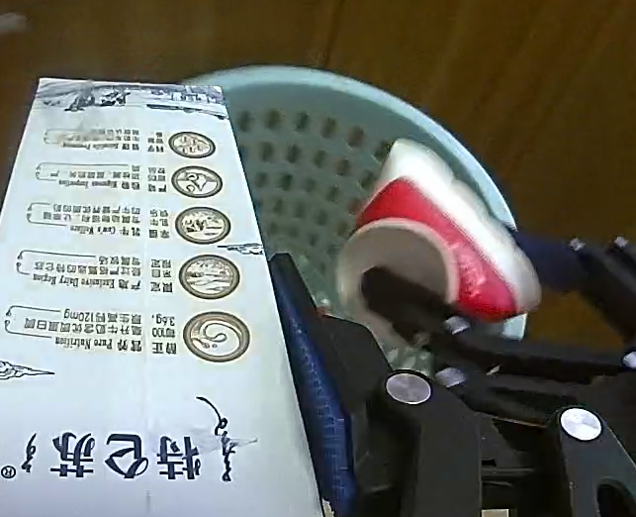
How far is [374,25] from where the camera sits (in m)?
0.465

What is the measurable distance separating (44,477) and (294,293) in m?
0.054

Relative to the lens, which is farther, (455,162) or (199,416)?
(455,162)

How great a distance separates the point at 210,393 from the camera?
89 mm

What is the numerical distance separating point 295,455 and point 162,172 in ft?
0.212

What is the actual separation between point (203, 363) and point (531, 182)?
929 millimetres

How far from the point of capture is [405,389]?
0.087m

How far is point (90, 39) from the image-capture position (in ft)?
1.072

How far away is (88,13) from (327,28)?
0.634ft

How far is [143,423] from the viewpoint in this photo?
82 mm

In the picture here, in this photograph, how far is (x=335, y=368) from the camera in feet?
0.301

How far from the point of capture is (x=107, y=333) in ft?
0.296

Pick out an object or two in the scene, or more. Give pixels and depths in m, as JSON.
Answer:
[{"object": "milk carton", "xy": [136, 340], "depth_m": 0.091}]

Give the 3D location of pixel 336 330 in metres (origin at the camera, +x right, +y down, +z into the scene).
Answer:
(0.003, 0.012, 0.101)

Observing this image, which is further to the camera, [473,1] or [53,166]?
[473,1]

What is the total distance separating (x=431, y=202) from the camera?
22.5 cm

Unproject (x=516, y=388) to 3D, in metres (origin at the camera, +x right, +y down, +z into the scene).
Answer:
(0.057, 0.037, 0.162)

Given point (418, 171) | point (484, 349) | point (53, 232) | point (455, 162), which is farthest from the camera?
point (455, 162)
